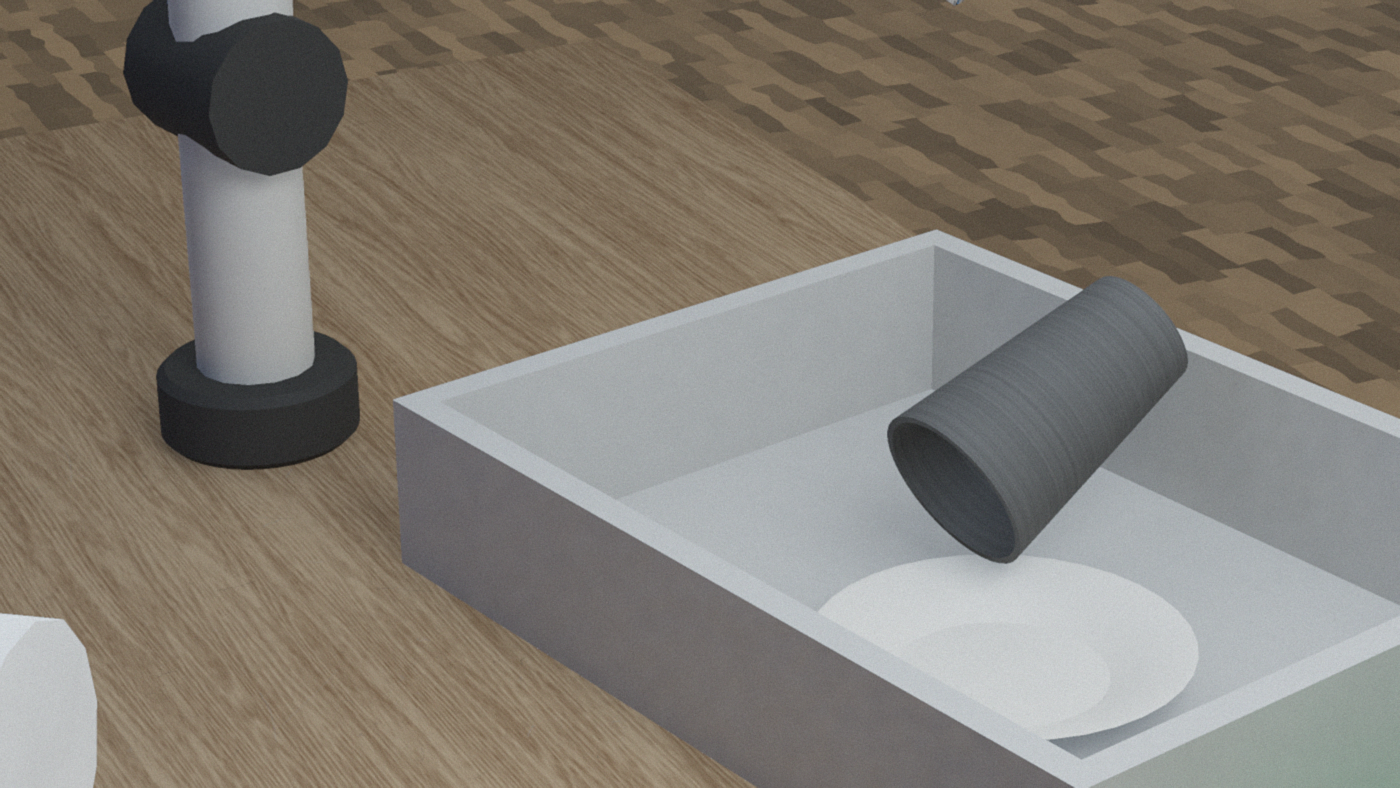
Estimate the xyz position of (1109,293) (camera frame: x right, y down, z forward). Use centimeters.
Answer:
(16.5, -4.1, 129.6)

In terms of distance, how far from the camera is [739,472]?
141.8cm

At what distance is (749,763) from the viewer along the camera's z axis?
3.868ft

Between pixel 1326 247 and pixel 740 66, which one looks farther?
pixel 740 66

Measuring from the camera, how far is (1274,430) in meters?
1.33

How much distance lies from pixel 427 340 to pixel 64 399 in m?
0.18

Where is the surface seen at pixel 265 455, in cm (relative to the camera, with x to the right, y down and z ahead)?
(-19.3, 2.7, 142.7)

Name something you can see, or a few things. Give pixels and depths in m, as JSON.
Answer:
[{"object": "cup", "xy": [1037, 417], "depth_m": 1.260}]

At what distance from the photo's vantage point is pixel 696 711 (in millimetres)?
1198

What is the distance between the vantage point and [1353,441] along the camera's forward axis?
4.241 ft

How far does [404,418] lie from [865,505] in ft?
0.69

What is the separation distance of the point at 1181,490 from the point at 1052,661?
6.37 inches

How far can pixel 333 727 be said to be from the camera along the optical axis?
1223 millimetres

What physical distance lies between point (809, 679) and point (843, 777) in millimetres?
37

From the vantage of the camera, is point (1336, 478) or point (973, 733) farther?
point (1336, 478)

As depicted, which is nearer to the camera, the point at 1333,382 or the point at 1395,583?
the point at 1395,583

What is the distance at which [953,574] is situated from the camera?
1.29 metres

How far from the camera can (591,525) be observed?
1.22 meters
